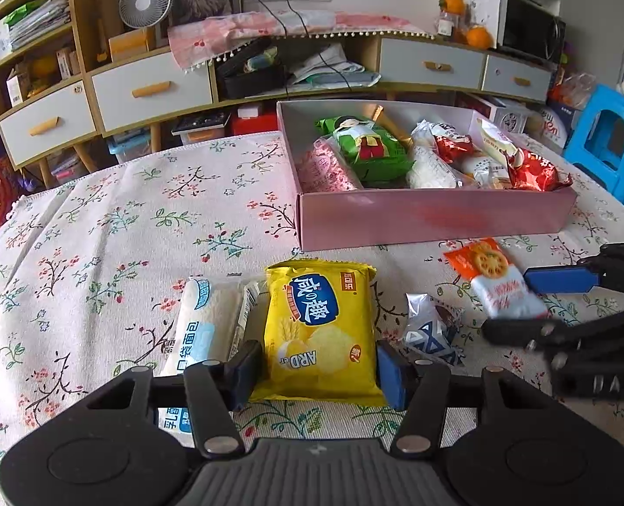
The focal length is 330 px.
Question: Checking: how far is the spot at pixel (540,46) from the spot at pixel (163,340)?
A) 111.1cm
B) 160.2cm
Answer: B

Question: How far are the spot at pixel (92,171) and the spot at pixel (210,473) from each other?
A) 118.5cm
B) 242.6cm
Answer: A

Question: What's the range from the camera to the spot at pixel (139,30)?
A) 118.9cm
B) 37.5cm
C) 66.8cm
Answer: C

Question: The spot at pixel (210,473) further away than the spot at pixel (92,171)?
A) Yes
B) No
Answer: B

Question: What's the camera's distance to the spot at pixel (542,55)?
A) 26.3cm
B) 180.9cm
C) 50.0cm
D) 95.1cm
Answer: D

